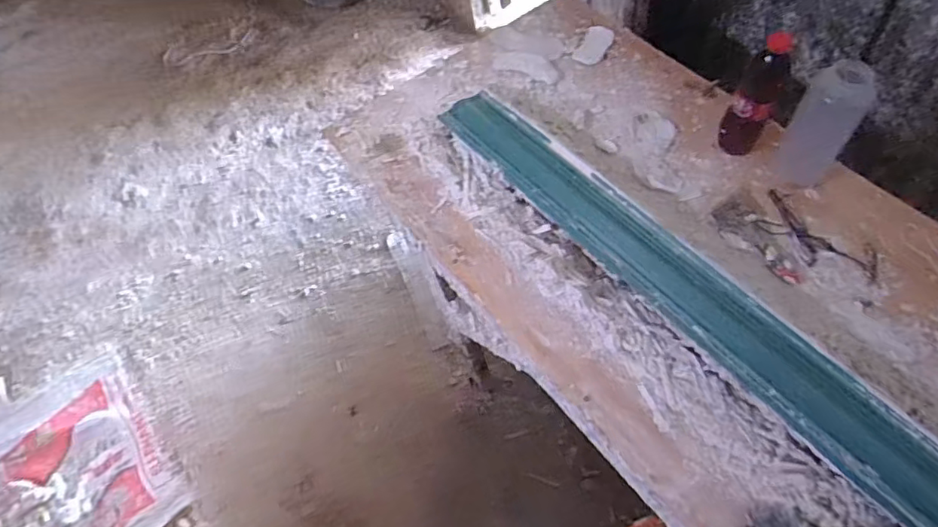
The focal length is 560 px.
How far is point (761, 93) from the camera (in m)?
0.850
